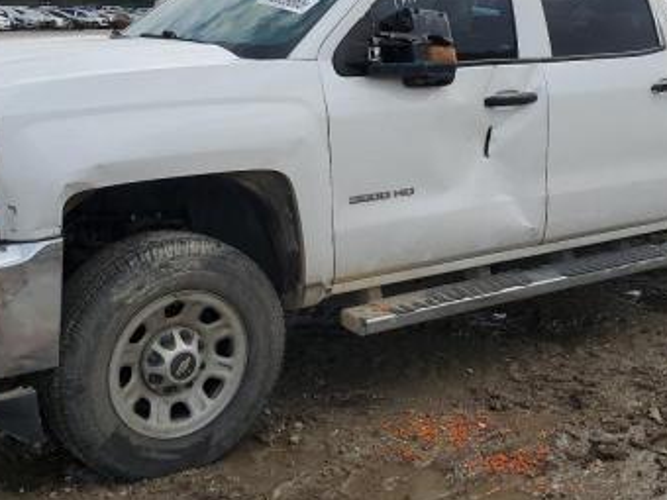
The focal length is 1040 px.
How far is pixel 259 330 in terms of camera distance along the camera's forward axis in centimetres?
392

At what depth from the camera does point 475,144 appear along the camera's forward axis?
4.39 meters

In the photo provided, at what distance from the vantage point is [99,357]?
11.8 feet

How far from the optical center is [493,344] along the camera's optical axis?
540 cm

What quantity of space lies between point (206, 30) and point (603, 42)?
1924 millimetres

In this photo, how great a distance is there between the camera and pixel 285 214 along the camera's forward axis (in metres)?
3.98

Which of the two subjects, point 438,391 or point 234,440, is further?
point 438,391

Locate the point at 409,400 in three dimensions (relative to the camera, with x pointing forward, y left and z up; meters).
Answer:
(4.66, -0.34, -0.67)

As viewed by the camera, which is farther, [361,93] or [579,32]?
[579,32]

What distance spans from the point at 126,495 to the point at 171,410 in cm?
33

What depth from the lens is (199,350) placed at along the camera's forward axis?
3851mm

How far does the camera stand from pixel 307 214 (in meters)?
3.96

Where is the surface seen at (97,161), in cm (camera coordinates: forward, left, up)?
(344, 77, 29)

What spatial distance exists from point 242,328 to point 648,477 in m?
1.62

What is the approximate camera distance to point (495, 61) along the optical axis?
4477 mm

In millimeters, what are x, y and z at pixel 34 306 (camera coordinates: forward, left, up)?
(3387, 953, -179)

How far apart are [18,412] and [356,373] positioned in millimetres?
1882

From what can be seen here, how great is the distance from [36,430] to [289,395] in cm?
144

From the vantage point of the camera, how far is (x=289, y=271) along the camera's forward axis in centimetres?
409

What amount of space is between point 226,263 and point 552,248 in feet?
5.79
